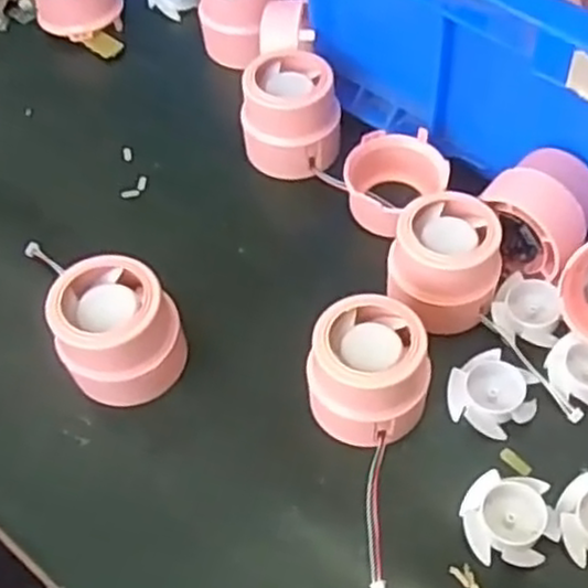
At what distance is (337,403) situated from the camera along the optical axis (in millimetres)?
331

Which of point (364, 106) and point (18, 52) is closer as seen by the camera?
point (364, 106)

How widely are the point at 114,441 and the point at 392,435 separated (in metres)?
0.126

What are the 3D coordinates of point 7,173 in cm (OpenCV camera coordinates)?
(-15.9, -6.5, 46.3)

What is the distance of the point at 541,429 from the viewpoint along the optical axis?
13.73 inches

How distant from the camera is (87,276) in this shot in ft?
1.165

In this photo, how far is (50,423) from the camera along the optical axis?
0.364 metres

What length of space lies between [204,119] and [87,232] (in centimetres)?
10.5

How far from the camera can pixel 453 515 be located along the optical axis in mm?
322

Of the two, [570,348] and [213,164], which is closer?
[570,348]

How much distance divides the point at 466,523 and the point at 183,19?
14.79 inches

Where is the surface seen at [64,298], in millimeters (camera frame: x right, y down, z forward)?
(-98, 3, 348)

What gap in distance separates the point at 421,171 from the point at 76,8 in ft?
0.826

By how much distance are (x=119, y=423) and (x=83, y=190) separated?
0.151 m

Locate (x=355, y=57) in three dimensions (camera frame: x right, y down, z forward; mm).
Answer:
(35, -128, 442)

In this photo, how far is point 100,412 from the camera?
365 mm

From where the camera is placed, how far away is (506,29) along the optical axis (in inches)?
13.69

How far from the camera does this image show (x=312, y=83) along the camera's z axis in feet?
1.422

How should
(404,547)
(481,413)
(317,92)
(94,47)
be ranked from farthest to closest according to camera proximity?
(94,47), (317,92), (481,413), (404,547)

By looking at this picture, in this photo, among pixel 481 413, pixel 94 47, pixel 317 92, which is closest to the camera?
pixel 481 413

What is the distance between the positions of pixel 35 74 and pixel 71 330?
0.238 m

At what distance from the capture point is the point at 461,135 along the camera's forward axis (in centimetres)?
43.6

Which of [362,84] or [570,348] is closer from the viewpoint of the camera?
[570,348]
